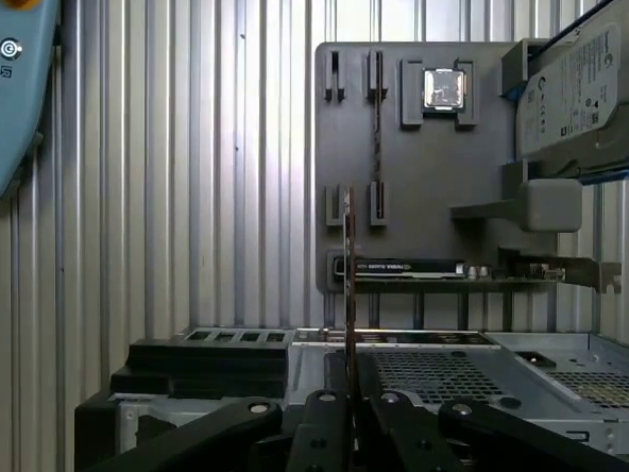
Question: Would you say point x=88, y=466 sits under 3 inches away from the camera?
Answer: No.

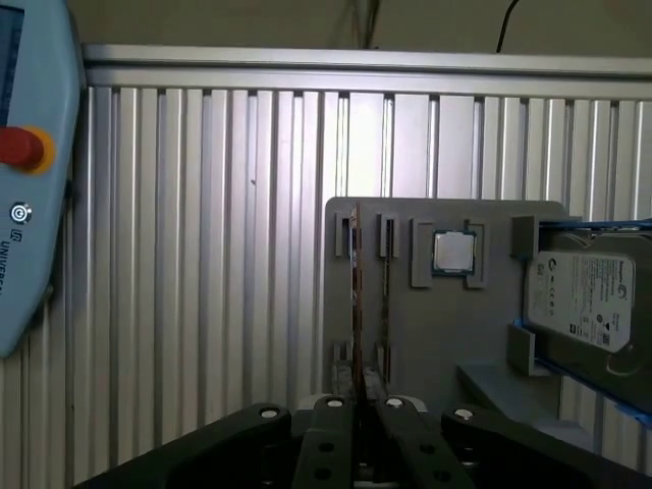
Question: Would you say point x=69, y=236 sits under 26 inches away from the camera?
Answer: Yes.

